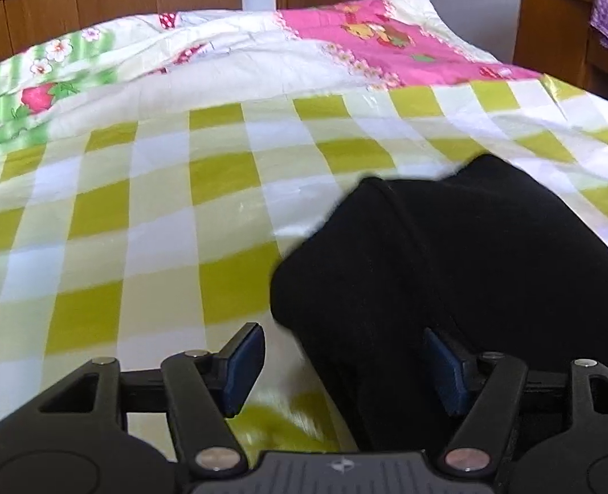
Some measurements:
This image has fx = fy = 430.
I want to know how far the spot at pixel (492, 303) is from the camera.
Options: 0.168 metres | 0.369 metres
0.168 metres
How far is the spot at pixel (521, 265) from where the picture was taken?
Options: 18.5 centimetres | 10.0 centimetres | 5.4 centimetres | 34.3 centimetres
18.5 centimetres
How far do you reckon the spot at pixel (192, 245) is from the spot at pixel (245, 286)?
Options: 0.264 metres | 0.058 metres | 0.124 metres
0.058 metres
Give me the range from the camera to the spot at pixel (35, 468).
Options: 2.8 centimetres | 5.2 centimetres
5.2 centimetres
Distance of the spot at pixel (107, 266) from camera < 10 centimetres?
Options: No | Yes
No
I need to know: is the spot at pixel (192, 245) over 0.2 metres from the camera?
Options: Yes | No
Yes
